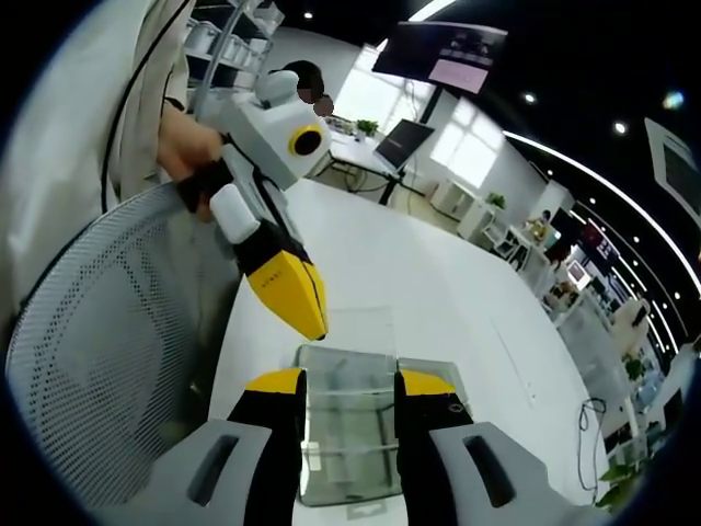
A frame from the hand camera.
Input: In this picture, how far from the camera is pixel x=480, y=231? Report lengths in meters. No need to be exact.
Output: Along the camera's viewing axis, pixel x=480, y=231 is 3.33 meters out.
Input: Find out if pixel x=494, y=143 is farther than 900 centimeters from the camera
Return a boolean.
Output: False
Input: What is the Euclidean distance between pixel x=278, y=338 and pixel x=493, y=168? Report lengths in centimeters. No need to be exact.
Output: The real-world distance between pixel x=278, y=338 and pixel x=493, y=168 is approximately 582 centimeters.
